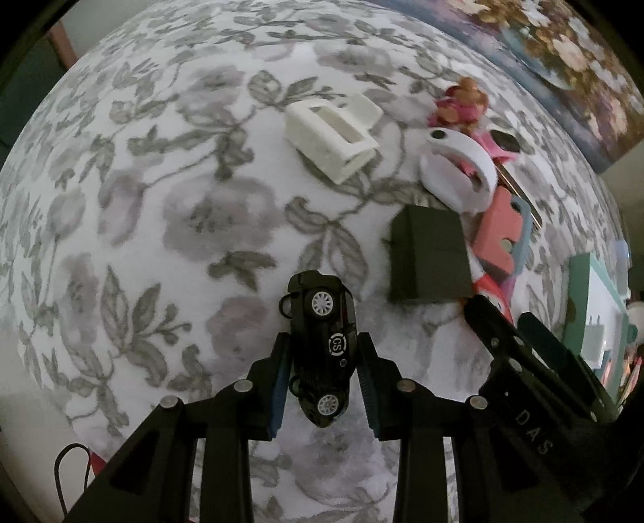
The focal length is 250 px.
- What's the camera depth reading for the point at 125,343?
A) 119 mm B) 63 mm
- A
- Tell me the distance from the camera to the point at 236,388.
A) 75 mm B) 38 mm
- A
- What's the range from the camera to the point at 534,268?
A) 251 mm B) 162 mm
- B
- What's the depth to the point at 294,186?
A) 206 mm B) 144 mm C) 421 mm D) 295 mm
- B
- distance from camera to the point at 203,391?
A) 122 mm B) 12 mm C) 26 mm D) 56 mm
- A
